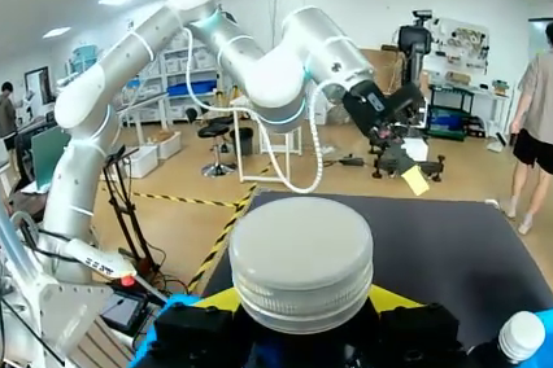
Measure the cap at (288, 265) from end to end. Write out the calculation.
Physical span ≈ 4.0 cm
Edges: (231, 265), (371, 265)
Span in the image = 371 − 231 = 140 px
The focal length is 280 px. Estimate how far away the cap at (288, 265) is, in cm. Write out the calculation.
Distance = focal length × physical span ÷ span in the image = 280 × 4.0 ÷ 140 = 8.0 cm
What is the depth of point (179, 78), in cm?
387.7
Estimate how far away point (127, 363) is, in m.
0.462
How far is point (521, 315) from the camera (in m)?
0.163
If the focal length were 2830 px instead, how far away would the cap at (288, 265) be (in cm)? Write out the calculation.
Distance = focal length × physical span ÷ span in the image = 2830 × 4.0 ÷ 140 = 80.9 cm
